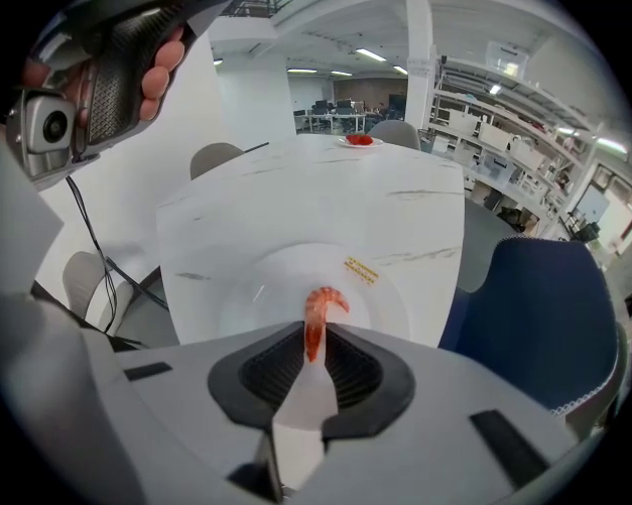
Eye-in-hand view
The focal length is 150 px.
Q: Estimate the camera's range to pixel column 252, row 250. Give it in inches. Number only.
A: 7.1
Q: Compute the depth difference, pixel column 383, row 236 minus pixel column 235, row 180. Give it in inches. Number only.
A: -6.1
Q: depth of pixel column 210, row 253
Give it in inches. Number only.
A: 7.2
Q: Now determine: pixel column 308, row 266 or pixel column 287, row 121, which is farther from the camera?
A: pixel column 287, row 121
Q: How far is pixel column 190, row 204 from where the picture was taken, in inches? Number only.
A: 11.5
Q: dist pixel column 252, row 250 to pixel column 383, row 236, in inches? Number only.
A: 6.3
